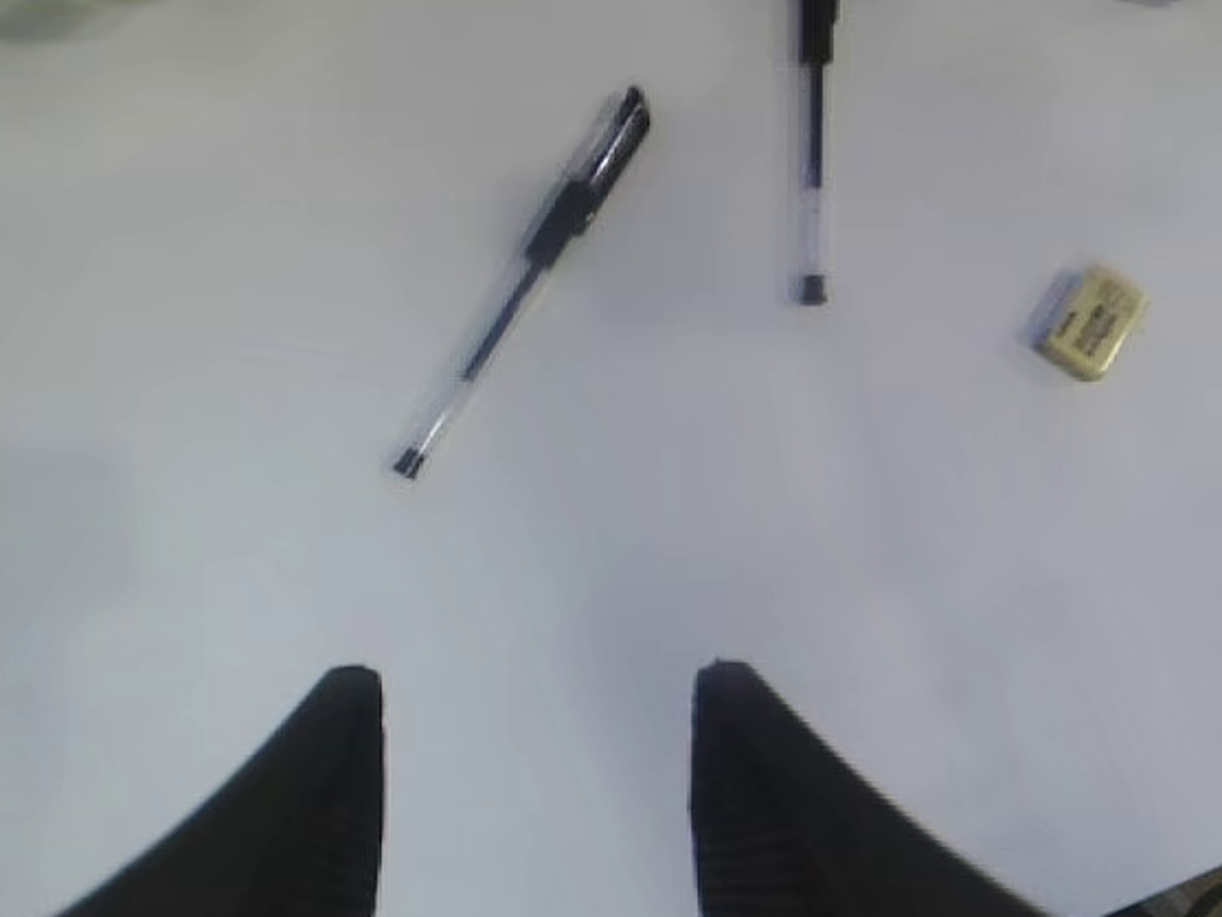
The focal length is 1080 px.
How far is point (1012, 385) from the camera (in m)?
0.362
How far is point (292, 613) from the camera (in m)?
0.338
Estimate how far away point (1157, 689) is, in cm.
35.5
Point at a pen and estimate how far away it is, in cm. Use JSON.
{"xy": [600, 165], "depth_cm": 35.3}
